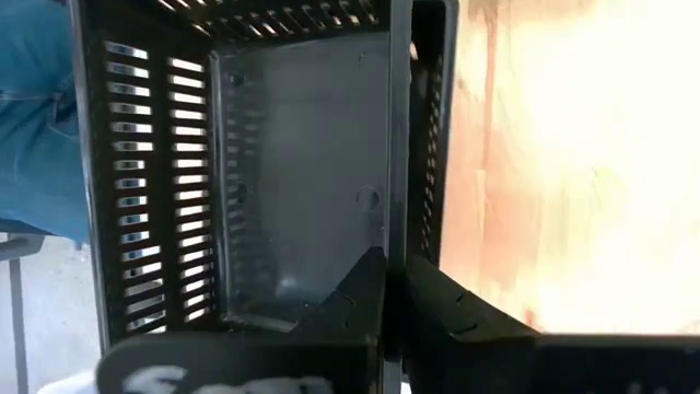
Operator: Check: the spot at pixel x=468, y=127 nearer than 70 mm to camera?
Robot: No
Operator: Check: the spot at pixel x=334, y=280 nearer than 90 mm to camera?
Robot: No
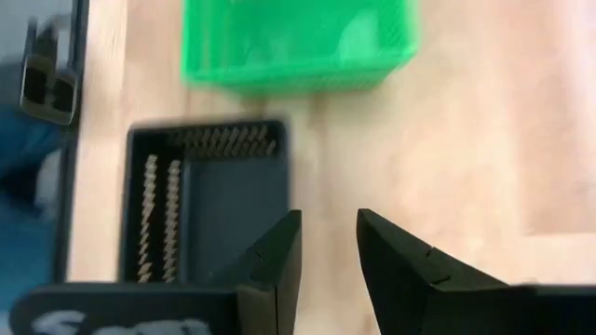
Operator: Check: the spot at pixel x=453, y=120 nearer than 400 mm to camera?
Robot: Yes
Operator: Check: the spot at pixel x=72, y=205 nearer than 200 mm to camera?
Robot: No
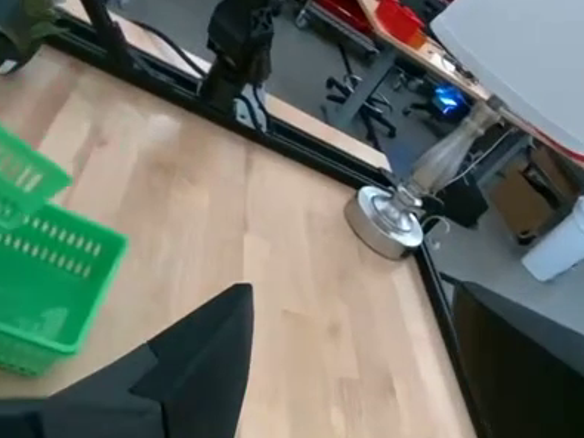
Operator: Check: the spot at pixel x=518, y=111 nearer than 1200 mm to camera?
Robot: Yes
Operator: Check: the spot at pixel x=170, y=22 nearer than 4000 mm to camera?
Robot: Yes
